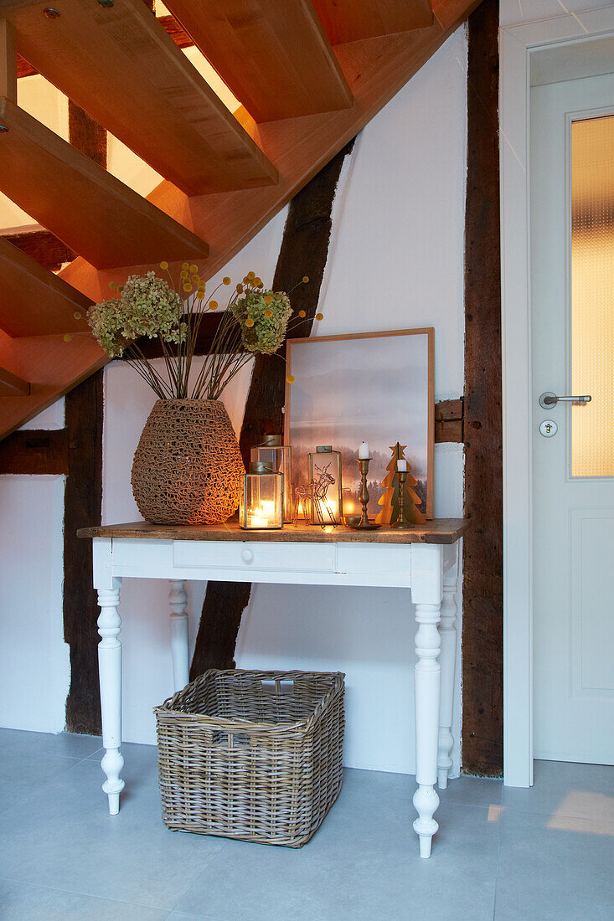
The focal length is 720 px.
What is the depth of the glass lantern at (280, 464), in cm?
214.5
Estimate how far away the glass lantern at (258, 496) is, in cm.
195.3
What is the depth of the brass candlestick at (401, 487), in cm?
199.3
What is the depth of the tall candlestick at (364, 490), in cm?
196.5
